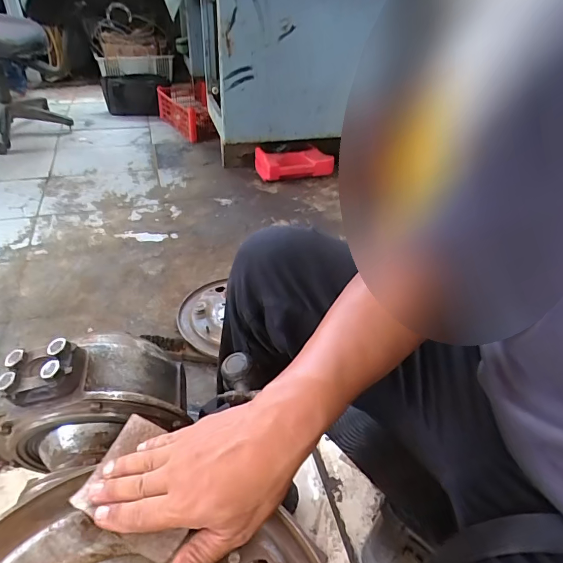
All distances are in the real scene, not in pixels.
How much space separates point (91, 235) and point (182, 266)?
0.327m

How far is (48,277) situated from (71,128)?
3.488 feet

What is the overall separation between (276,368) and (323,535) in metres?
0.329

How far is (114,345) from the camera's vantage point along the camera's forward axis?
1.435ft

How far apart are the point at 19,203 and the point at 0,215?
86 millimetres

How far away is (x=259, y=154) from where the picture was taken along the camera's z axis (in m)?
1.509

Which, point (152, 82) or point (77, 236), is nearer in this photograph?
point (77, 236)

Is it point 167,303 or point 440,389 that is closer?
point 440,389

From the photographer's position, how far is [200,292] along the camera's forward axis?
40.67 inches

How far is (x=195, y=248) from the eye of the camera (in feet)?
3.938

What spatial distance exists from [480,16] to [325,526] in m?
1.249

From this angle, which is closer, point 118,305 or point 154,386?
point 154,386

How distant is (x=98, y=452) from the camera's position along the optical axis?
398 mm

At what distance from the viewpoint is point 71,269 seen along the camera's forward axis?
43.86 inches

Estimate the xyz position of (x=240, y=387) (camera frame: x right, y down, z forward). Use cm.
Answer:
(-4.6, 11.9, 45.5)

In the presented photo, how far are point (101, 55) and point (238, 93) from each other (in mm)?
1541

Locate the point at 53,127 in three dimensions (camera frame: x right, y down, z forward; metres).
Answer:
(-1.012, -0.684, 1.797)

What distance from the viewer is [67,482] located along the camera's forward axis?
0.339 metres

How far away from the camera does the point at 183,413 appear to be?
1.398 ft

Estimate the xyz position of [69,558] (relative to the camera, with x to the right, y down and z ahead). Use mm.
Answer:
(-154, 201, 294)

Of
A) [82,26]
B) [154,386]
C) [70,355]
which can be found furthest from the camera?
[82,26]

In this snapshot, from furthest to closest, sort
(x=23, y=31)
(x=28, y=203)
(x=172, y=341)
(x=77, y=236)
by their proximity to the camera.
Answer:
(x=23, y=31) → (x=28, y=203) → (x=77, y=236) → (x=172, y=341)

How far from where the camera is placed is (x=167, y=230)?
1.283 meters
